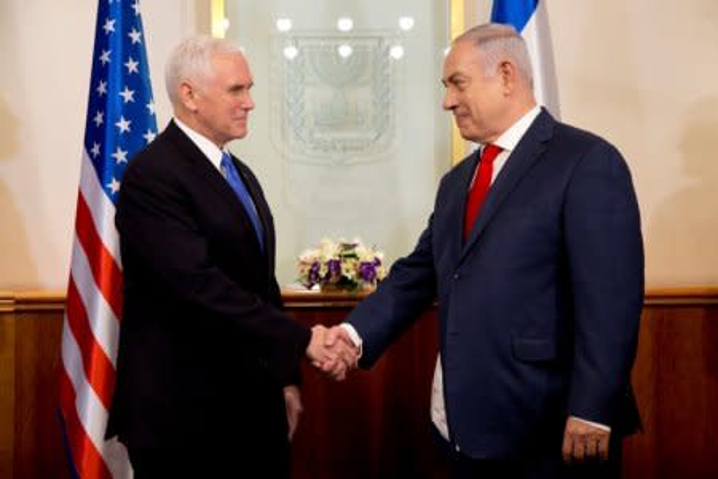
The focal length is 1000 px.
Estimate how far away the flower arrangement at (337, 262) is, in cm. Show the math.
Opposite edges: (298, 261), (385, 268)
Real size ≈ 34.6 cm
Size in pixels = sqrt((385 - 298)^2 + (268 - 261)^2) = 87 px
Depth = focal length * real size / size in pixels = 1000 * 34.6 / 87 = 397.7 cm
